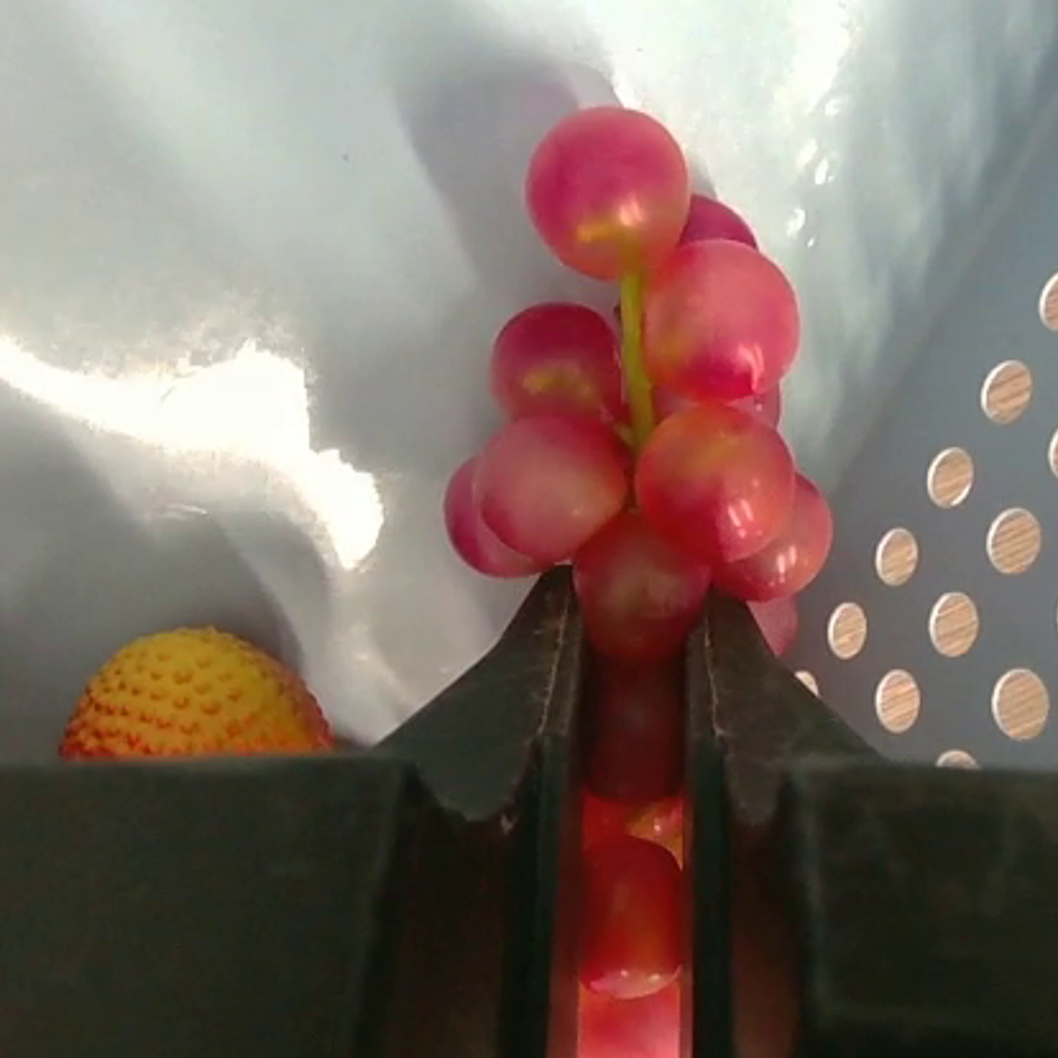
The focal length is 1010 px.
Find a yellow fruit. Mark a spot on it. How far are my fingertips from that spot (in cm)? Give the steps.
Where the fingertips would meet: pixel (628, 589), depth ~ 14.9 cm
Yellow fruit: pixel (190, 688), depth ~ 13.0 cm
Forward = object depth - fingertip depth = 13.0 - 14.9 = -1.9 cm
Right of the fingertips ~ -5.7 cm
Down from the fingertips ~ 1.1 cm
Distance = sqrt(forward**2 + right**2 + down**2) = sqrt((-1.9)**2 + (-5.7)**2 + 1.1**2) = 6.1 cm
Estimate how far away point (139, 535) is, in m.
0.140
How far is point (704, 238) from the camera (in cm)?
12.3
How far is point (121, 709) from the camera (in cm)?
12.8
